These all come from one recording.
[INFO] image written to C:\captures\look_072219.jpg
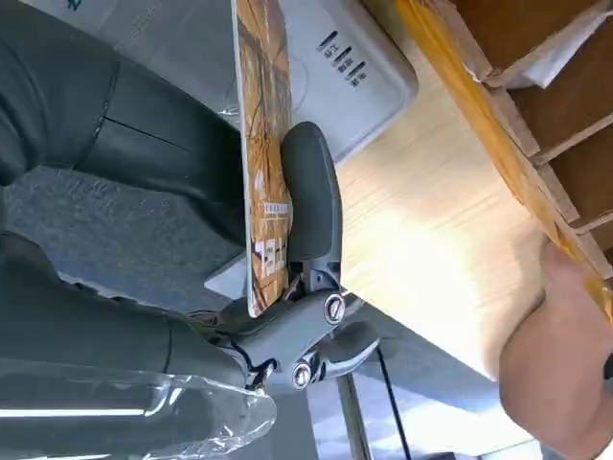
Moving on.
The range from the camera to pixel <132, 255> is one hundred thirty-five centimetres.
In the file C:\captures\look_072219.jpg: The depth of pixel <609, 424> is forty-eight centimetres.
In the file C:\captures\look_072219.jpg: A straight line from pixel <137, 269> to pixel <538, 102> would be one hundred forty-five centimetres long.
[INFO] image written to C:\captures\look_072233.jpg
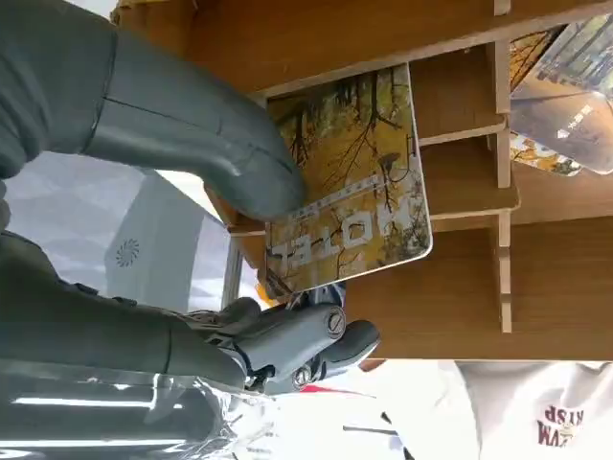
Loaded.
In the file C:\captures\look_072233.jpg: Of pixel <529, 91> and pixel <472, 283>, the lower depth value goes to pixel <529, 91>.
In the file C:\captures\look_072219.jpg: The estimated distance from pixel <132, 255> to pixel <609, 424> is one hundred twenty-seven centimetres.
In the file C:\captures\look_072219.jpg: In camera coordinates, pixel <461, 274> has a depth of thirty-three centimetres.
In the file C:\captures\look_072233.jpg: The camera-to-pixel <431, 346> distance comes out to twenty centimetres.
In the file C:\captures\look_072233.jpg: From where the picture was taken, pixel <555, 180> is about eighteen centimetres away.
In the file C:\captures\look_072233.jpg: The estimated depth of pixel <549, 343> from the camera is eighteen centimetres.
